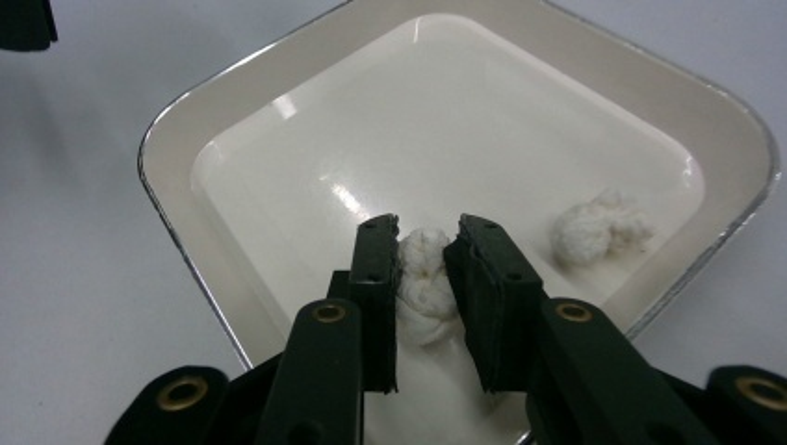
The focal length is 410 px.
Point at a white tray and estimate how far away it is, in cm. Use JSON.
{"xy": [429, 110], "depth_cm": 14.9}
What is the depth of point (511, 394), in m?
0.10
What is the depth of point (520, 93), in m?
0.15
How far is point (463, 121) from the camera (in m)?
0.14
